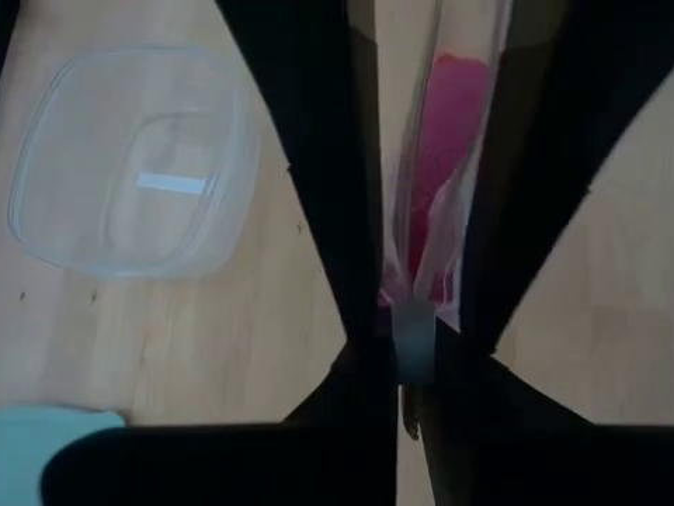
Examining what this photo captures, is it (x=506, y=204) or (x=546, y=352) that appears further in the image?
(x=546, y=352)

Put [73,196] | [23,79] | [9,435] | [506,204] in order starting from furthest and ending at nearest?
[23,79] > [73,196] > [9,435] > [506,204]

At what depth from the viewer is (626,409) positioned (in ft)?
0.778

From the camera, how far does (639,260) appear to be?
0.831 ft

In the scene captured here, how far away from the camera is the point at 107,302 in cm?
35.8

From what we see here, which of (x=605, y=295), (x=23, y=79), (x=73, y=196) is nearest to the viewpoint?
(x=605, y=295)

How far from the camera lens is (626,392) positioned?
23.9 cm

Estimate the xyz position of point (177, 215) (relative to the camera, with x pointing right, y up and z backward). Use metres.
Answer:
(-0.122, 0.029, -0.359)

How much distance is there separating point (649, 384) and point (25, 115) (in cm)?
53.9

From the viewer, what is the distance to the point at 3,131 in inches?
17.37

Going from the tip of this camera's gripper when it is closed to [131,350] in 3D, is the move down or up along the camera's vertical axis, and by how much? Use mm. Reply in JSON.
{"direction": "down", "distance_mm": 51}

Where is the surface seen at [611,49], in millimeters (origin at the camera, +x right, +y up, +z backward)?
(31, 23, -49)

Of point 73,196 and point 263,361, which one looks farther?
point 73,196

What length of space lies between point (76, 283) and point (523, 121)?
15.42 inches

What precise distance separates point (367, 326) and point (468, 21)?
319 millimetres

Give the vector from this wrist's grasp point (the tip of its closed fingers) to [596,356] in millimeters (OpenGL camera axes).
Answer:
(130, -39, -140)

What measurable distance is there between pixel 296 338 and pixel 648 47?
0.276 m

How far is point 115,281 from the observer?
36.1 cm

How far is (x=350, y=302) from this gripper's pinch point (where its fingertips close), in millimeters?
38

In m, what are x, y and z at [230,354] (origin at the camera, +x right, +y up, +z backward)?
(-0.072, -0.070, -0.317)

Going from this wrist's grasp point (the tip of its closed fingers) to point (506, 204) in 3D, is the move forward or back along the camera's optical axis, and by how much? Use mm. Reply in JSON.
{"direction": "back", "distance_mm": 47}

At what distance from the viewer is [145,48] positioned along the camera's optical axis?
16.30 inches

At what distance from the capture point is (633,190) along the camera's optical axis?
0.263m

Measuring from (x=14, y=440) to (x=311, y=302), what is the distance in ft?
0.795

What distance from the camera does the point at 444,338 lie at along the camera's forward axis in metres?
0.089

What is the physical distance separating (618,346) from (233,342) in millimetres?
242

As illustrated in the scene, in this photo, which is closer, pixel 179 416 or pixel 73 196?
pixel 179 416
